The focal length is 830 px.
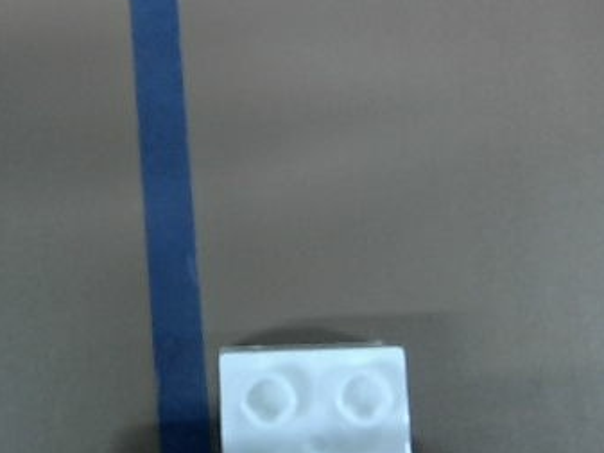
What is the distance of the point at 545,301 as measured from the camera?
168mm

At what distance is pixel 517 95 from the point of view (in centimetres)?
17.2

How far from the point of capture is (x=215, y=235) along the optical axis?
0.164 meters

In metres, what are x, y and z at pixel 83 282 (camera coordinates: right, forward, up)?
(-0.043, 0.161, -0.011)

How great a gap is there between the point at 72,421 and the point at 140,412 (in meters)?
0.013

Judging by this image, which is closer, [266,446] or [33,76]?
[266,446]

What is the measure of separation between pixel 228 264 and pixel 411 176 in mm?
40

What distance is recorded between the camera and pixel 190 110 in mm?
167

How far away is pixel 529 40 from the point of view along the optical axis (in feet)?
0.570

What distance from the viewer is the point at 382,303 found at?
0.166 metres

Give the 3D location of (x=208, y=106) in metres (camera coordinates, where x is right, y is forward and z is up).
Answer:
(-0.019, 0.167, 0.024)

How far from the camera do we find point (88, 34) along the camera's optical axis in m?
0.167

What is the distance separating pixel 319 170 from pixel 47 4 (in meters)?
0.066

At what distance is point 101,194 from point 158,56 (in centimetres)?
3.1

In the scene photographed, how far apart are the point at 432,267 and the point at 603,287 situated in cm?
3.3

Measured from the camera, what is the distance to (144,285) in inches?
6.39

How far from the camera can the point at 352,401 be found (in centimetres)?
14.4

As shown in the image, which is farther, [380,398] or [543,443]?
[543,443]

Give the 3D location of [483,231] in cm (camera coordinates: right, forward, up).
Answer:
(3.5, 16.9, -0.1)

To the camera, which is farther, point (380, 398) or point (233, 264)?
point (233, 264)
